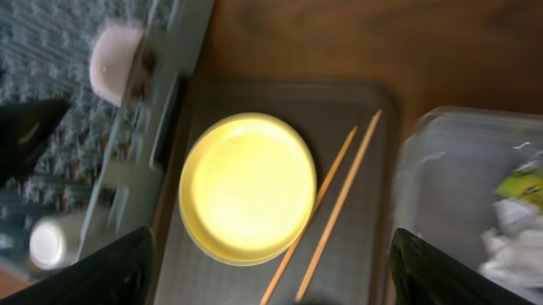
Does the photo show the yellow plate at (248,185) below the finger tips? no
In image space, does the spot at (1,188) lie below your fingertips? no
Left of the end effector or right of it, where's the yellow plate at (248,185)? left
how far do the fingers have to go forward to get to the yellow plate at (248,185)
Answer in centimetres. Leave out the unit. 24.4
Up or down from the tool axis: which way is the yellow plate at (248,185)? down
